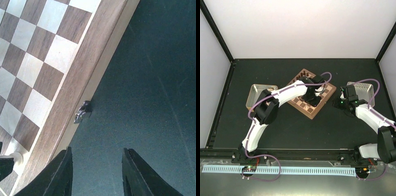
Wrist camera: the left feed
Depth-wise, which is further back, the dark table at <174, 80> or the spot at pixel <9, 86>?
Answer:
The spot at pixel <9, 86> lies farther out.
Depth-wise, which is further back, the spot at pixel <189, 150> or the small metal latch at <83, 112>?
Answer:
The small metal latch at <83, 112> lies farther out.
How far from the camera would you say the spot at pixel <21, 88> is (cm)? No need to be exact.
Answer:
19 centimetres or so.
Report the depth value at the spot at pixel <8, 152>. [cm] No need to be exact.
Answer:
Its depth is about 19 centimetres.
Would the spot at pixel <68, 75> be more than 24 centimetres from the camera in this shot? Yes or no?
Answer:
No.
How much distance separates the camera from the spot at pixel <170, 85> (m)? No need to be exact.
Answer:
Close to 0.15 metres.
